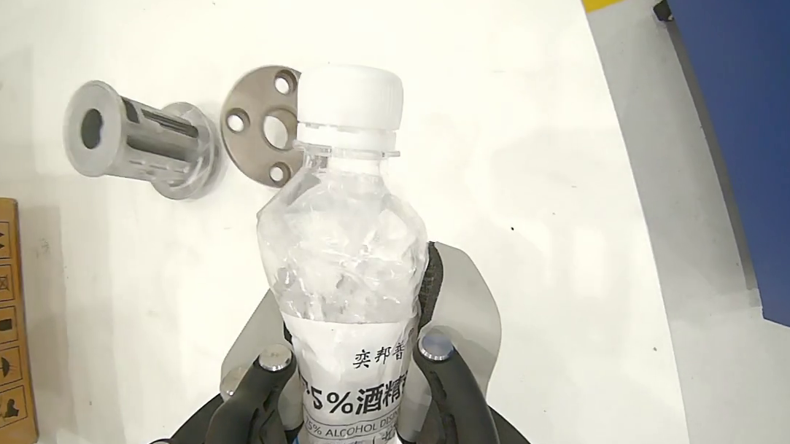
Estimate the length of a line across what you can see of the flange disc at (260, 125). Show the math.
True span: about 5.7 cm
Opposite edges: (259, 68), (263, 185)
Apparent span = sqrt((263 - 259)^2 + (185 - 68)^2) = 117 px
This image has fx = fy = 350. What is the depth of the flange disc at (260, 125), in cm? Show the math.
Depth = focal length * true span / apparent span = 350 * 5.7 / 117 = 17.1 cm
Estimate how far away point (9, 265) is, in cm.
30.0
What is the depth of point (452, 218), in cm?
16.9
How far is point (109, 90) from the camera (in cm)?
15.9
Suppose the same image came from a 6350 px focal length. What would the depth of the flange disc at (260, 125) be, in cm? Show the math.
Depth = focal length * true span / apparent span = 6350 * 5.7 / 117 = 309.4 cm
